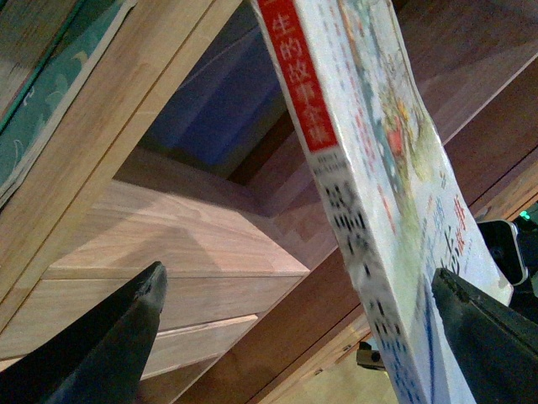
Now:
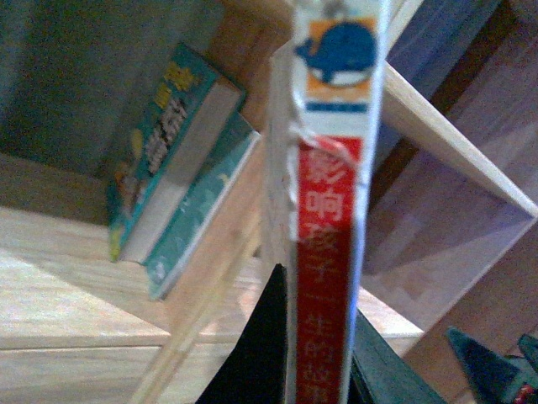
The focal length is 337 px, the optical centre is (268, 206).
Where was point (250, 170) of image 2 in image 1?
[119, 47]
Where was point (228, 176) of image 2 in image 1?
[88, 55]
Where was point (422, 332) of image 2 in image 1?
[308, 271]
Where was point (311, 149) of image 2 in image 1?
moved
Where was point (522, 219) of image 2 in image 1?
hidden
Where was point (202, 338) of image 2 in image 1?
[52, 272]
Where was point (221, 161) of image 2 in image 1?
[80, 33]
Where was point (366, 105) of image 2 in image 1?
moved
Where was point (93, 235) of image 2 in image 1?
out of view
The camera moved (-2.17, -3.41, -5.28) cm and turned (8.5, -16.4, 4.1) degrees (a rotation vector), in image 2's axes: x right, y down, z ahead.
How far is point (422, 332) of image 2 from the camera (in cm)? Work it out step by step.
In image 1: (308, 271)
Lens distortion: small
Corrected for the turn = (308, 271) rotated by (-8.5, 16.4, -4.1) degrees = (424, 326)
Shift in y = 326 - 332 = -6 px, too small to triangulate
Depth by eye ≈ 72.8 cm
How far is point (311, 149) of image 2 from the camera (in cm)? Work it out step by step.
In image 1: it moved, so can't triangulate
Depth by eye ≈ 5.1 cm
